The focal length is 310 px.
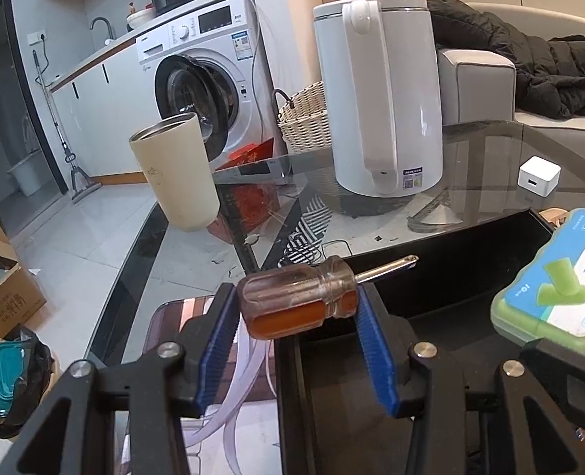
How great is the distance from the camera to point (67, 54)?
155.7 centimetres

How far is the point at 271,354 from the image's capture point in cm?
20.5

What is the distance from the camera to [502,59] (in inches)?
23.63

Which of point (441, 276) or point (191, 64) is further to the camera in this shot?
point (191, 64)

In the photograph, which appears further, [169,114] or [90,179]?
[90,179]

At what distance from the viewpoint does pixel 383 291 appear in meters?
0.18

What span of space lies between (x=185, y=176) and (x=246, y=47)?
89.7 centimetres

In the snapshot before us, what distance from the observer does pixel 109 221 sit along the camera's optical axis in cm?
148.4

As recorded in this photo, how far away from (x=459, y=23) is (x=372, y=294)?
41.04 inches

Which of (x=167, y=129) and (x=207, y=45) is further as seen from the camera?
(x=207, y=45)

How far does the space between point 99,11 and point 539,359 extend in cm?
271.5

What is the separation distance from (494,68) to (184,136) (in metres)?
0.76

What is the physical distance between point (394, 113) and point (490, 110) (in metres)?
0.61

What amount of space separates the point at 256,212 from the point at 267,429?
25.2 centimetres

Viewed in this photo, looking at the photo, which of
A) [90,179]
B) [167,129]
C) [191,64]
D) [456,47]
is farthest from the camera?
[90,179]

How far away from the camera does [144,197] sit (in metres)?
1.62

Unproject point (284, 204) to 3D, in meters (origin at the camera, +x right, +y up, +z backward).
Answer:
(-0.010, 0.039, -0.367)

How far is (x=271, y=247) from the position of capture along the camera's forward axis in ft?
1.00

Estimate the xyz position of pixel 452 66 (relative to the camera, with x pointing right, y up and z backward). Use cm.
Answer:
(42.0, 43.8, -63.5)

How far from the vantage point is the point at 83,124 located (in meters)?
1.62

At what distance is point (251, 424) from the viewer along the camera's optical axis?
165 millimetres

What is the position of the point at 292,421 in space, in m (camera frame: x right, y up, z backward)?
(0.000, -0.078, -0.114)

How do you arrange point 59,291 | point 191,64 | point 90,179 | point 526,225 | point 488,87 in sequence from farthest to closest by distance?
1. point 90,179
2. point 59,291
3. point 191,64
4. point 488,87
5. point 526,225
